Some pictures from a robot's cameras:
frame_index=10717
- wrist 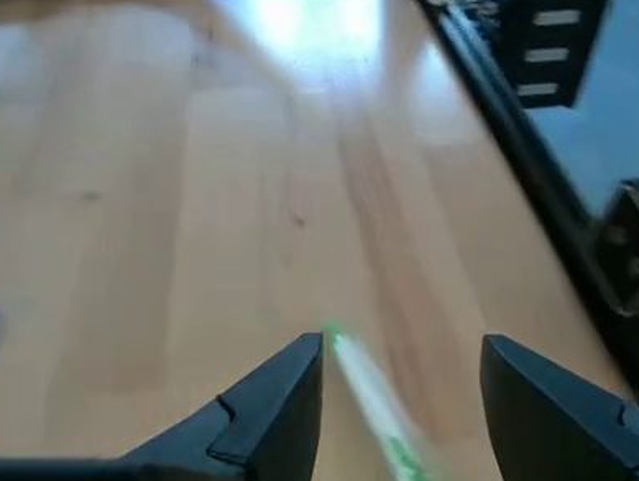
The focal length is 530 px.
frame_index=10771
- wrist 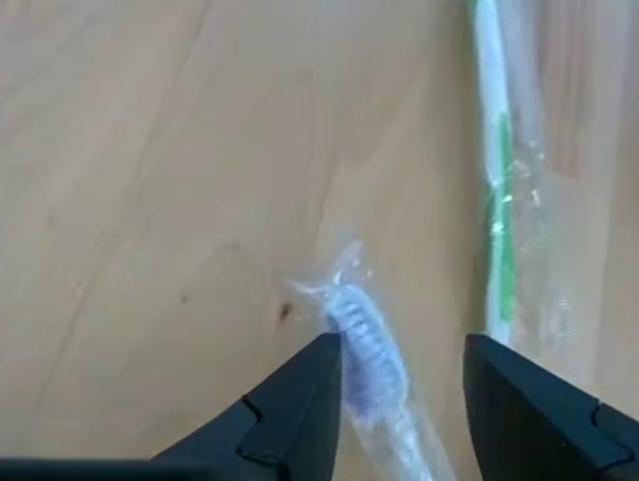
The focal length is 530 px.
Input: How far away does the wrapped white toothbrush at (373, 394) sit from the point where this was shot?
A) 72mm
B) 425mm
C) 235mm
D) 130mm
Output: D) 130mm
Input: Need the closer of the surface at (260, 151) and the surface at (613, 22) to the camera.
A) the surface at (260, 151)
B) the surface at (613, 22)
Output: A) the surface at (260, 151)
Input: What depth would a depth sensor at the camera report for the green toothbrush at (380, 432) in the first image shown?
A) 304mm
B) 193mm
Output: B) 193mm
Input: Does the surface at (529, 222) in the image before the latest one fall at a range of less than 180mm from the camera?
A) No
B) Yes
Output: A) No
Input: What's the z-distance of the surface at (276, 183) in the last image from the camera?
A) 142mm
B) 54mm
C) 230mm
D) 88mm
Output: A) 142mm
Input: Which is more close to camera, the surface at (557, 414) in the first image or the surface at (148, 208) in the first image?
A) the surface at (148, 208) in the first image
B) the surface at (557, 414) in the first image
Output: B) the surface at (557, 414) in the first image
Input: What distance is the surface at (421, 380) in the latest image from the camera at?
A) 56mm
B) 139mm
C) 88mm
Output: B) 139mm
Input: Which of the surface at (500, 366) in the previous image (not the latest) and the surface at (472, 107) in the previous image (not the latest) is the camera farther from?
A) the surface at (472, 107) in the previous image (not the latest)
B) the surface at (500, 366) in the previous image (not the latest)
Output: A) the surface at (472, 107) in the previous image (not the latest)
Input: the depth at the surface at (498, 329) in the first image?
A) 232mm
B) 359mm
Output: A) 232mm
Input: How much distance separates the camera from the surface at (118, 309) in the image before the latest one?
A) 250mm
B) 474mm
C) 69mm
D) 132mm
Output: A) 250mm
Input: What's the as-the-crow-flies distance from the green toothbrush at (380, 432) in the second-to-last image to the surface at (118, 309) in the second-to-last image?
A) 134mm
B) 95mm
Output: A) 134mm
